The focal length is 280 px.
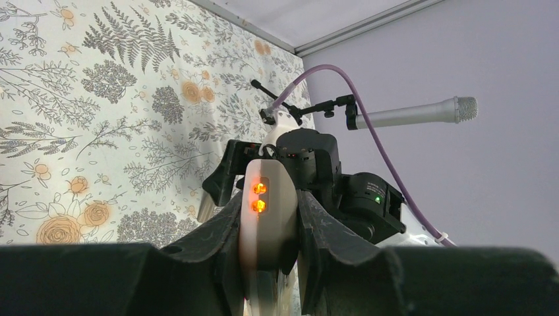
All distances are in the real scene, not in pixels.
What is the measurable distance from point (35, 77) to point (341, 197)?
1.210 ft

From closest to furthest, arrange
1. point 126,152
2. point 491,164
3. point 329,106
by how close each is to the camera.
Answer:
point 126,152, point 329,106, point 491,164

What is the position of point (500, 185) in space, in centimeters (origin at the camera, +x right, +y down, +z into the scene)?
(55.4, 6.1, 70.7)

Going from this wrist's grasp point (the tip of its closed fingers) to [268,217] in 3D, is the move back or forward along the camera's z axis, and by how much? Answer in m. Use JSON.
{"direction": "back", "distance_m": 0.049}

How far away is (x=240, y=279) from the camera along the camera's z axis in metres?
0.10

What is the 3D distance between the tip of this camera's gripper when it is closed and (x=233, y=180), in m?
0.27

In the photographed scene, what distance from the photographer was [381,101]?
83.8 cm

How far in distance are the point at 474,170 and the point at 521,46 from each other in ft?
1.03

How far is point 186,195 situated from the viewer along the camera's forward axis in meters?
0.45

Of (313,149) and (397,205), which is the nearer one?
(313,149)

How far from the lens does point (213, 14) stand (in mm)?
585

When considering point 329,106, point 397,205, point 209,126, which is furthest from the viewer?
point 329,106

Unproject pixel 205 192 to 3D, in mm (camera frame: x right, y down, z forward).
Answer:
(-129, 54, 482)

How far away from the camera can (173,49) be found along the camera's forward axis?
47.4 cm

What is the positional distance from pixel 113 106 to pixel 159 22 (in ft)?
0.60

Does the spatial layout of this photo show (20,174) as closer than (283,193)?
No

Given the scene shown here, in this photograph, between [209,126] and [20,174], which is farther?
[209,126]

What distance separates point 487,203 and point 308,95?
58.3 cm

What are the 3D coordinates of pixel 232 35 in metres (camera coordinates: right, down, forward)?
(-0.107, -0.277, 0.624)

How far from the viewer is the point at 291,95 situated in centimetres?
82.0

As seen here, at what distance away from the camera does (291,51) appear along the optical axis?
89.6cm

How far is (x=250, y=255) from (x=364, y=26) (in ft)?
2.90

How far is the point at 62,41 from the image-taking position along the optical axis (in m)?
0.33

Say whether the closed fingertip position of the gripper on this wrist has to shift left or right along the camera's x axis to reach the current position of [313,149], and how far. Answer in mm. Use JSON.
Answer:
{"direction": "right", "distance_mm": 38}

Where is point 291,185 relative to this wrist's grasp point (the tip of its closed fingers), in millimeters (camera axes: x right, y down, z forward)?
(6, -8, -32)

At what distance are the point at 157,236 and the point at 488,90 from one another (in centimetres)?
81.3

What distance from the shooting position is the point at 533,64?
2.162 ft
